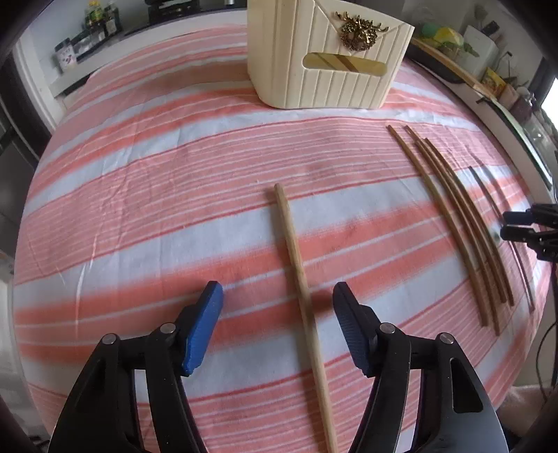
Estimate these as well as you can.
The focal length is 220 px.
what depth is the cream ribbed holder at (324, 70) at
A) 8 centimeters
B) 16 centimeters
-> B
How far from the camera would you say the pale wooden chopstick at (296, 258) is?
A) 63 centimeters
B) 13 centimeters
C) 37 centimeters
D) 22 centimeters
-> B
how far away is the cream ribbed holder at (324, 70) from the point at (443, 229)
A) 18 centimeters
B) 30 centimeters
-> A
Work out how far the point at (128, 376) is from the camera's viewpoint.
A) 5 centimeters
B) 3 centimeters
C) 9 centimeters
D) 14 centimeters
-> A
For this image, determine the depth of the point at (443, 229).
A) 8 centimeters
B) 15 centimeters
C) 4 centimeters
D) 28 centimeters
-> B
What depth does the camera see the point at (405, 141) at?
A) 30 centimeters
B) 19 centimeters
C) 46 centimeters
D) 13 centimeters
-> B
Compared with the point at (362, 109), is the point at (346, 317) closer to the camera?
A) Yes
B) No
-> A
